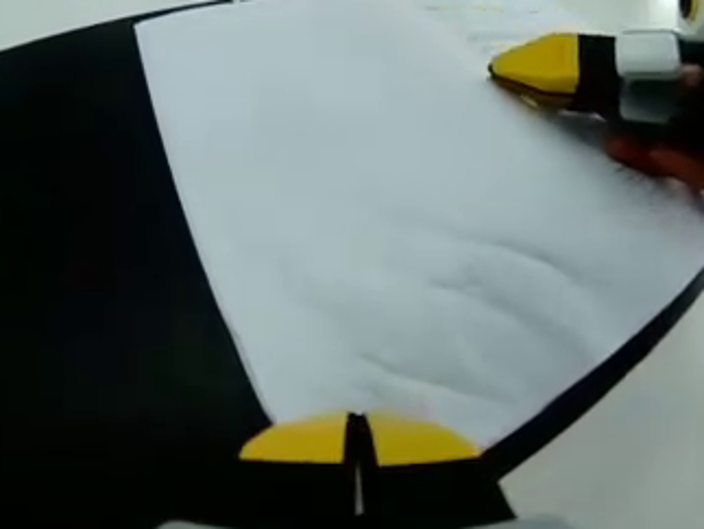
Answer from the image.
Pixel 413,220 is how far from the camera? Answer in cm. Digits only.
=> 17
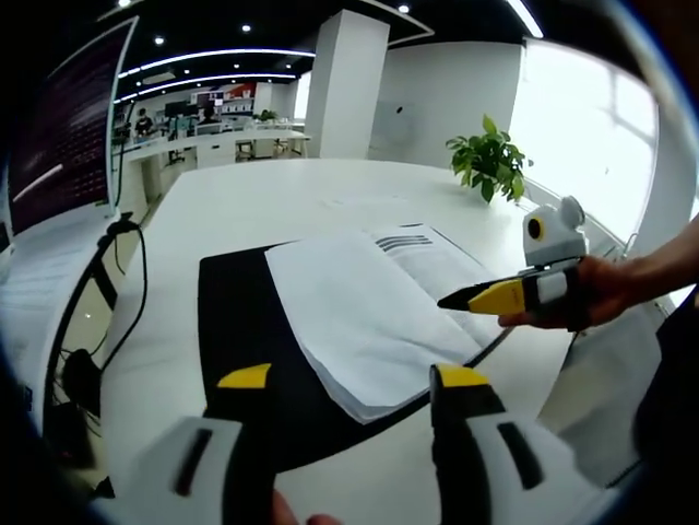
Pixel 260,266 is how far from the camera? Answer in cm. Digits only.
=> 33
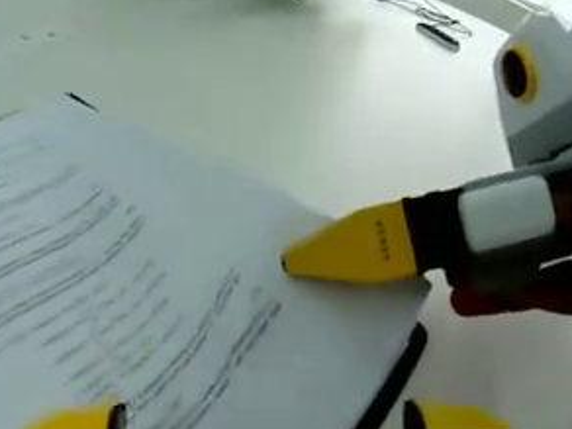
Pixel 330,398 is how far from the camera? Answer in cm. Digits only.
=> 15
